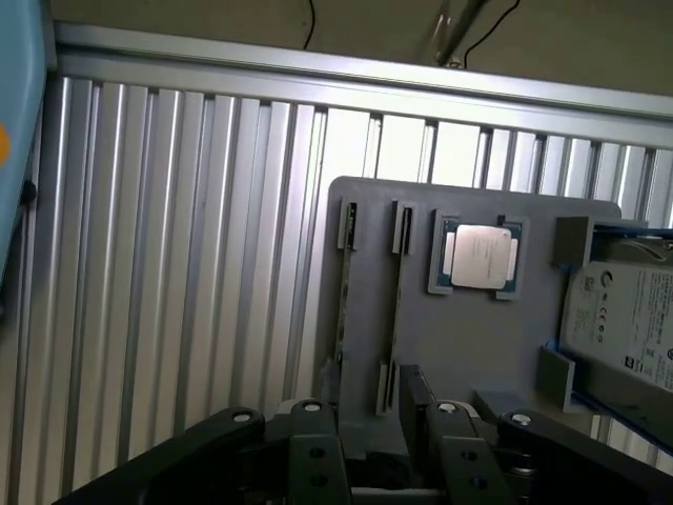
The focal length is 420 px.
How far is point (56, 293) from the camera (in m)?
0.302
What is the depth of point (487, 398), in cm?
28.5
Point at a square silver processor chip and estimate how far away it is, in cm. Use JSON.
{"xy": [482, 265], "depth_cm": 27.9}
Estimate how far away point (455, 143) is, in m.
0.296
